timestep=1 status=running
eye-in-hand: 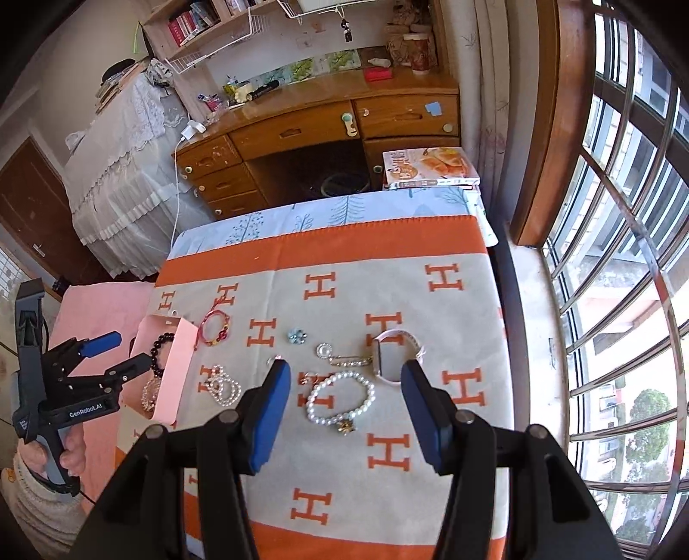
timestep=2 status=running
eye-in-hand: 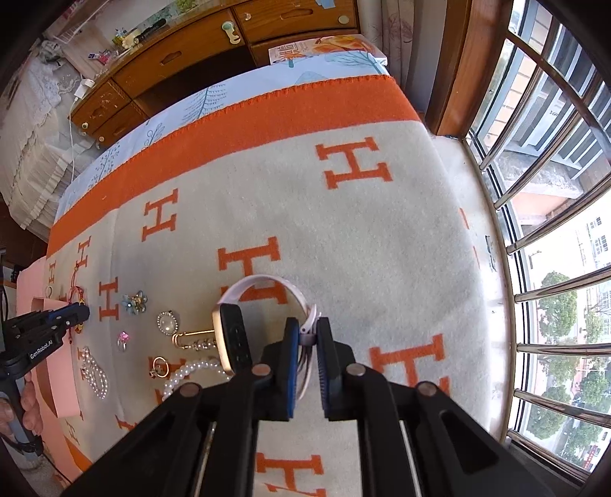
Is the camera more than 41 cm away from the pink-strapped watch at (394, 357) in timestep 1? no
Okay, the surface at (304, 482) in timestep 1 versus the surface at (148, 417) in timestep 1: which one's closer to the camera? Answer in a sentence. Comparing how far the surface at (304, 482) in timestep 1 and the surface at (148, 417) in timestep 1 are from the camera, the nearer is the surface at (304, 482) in timestep 1.
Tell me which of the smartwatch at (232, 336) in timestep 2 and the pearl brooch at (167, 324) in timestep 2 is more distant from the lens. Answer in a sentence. Between the smartwatch at (232, 336) in timestep 2 and the pearl brooch at (167, 324) in timestep 2, the object deeper in the scene is the pearl brooch.
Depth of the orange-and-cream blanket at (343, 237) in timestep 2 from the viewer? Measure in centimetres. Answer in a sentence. The orange-and-cream blanket at (343, 237) in timestep 2 lies at roughly 14.5 cm from the camera.
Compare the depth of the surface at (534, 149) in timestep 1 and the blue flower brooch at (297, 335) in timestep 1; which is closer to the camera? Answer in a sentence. The surface at (534, 149) in timestep 1 and the blue flower brooch at (297, 335) in timestep 1 differ in depth, and the closer of them is the blue flower brooch at (297, 335) in timestep 1.
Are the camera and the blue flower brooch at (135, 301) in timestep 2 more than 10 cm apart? yes
